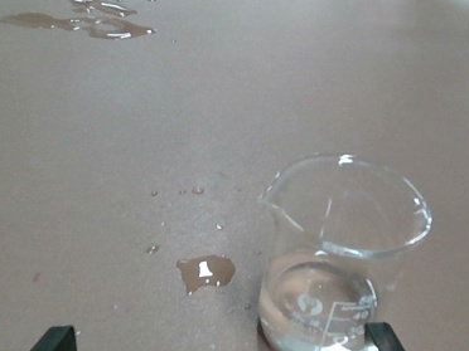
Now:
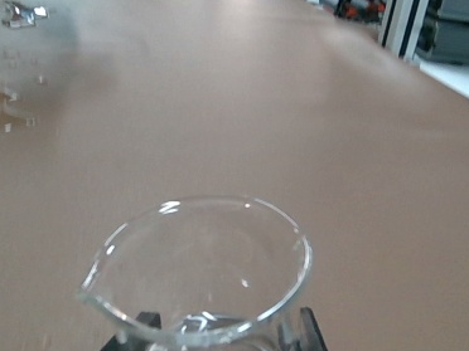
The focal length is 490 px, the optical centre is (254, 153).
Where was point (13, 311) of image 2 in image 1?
[168, 168]
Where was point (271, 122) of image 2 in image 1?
[364, 41]
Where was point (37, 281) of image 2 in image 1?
[182, 148]
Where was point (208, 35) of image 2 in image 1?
out of view
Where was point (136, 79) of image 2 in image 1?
[234, 1]
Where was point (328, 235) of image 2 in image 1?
[426, 134]
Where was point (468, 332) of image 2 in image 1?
out of view
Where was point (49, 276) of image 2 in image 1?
[191, 146]
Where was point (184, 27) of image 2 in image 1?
out of view
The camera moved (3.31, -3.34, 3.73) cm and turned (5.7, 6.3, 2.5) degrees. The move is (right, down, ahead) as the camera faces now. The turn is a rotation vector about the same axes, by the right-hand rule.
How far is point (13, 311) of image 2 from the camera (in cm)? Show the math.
In image 1: (168, 168)
Lens distortion: small
Corrected for the turn = (168, 168) rotated by (-5.7, -6.3, -2.5) degrees = (112, 223)
Disparity in x = 112 - 13 = 99 px
Pixels from centre = 112 - 254 = -142 px
Depth = (focal length * move right - pixels from centre * move ahead) / disparity = (490 * 3.31 - (-142) * 3.73) / 99 = (1621.9 - (-529.66)) / 99 = 2151.56 / 99 = 21.7 cm
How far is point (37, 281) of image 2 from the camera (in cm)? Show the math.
In image 1: (182, 148)
Lens distortion: small
Corrected for the turn = (182, 148) rotated by (-5.7, -6.3, -2.5) degrees = (126, 202)
Disparity in x = 126 - 37 = 89 px
Pixels from centre = 126 - 254 = -128 px
Depth = (focal length * move right - pixels from centre * move ahead) / disparity = (490 * 3.31 - (-128) * 3.73) / 89 = (1621.9 - (-477.44)) / 89 = 2099.34 / 89 = 23.6 cm
